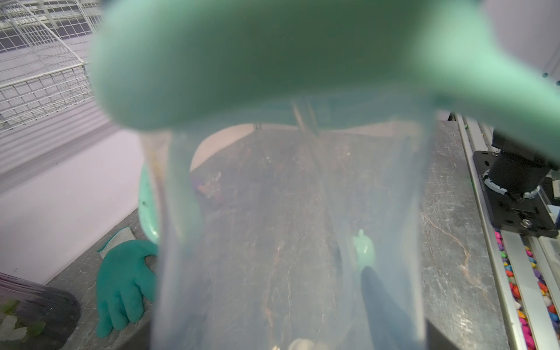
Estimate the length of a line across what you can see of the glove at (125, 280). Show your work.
Real size ≈ 14.7 cm
Edges: (123, 328), (128, 240)
Size in the image = √((128 − 123)² + (328 − 240)²) = 88 px
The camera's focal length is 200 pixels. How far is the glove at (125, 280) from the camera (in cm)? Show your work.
Distance from the camera = focal length × real size ÷ size in the image = 200 × 14.7 ÷ 88 = 33.4 cm
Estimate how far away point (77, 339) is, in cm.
30.1
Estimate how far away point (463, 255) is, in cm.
29.5
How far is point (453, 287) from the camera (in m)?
0.266
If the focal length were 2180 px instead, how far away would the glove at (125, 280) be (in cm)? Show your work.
Distance from the camera = focal length × real size ÷ size in the image = 2180 × 14.7 ÷ 88 = 364.2 cm
